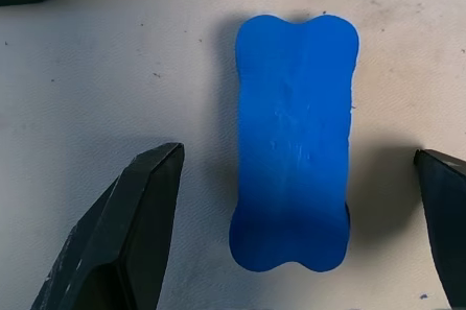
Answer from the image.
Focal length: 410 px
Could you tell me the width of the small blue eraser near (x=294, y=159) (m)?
Around 0.028 metres.
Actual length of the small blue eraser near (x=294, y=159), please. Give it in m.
Around 0.061 metres.
